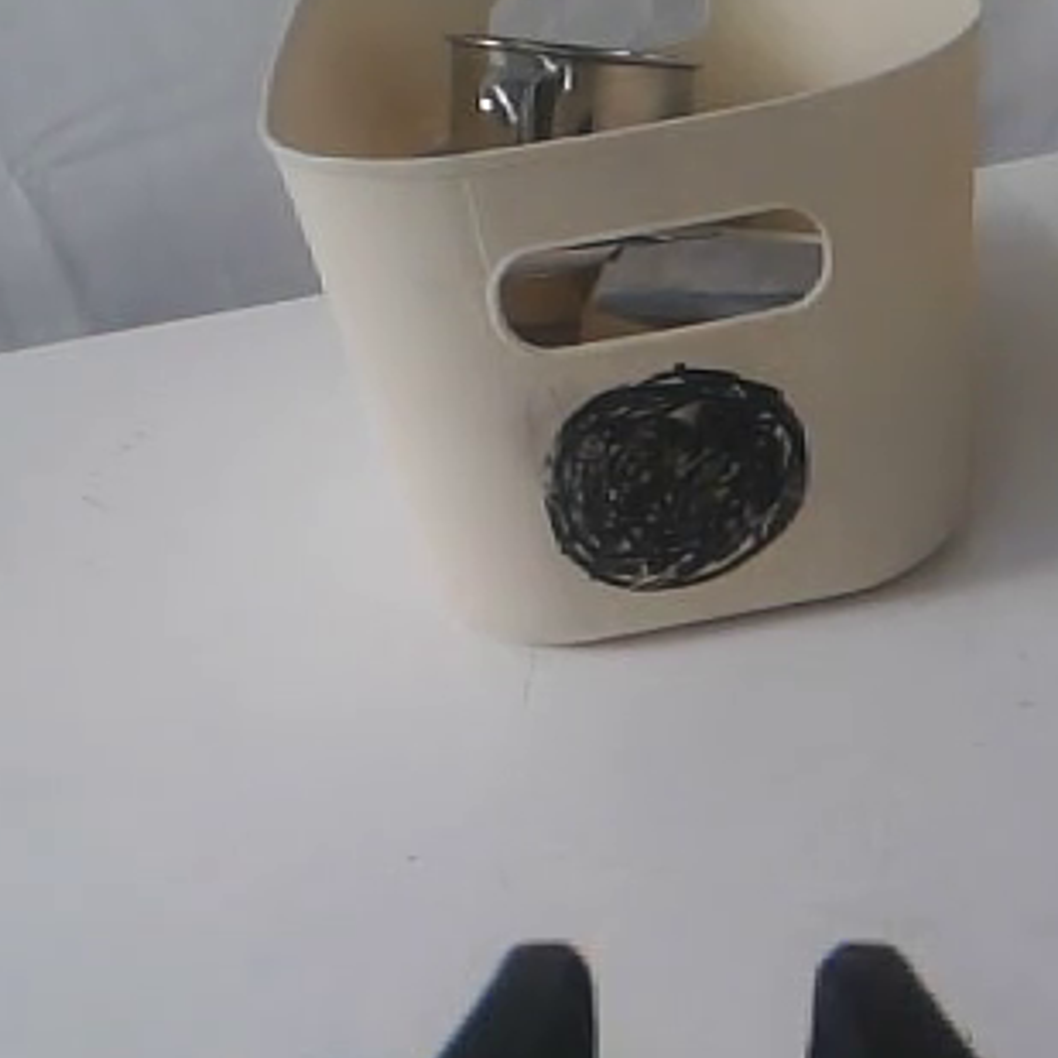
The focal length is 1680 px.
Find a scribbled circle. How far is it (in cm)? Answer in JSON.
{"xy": [679, 467], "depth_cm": 43.1}
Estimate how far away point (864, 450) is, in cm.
43.9
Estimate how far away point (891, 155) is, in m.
0.39
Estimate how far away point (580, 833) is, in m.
0.41
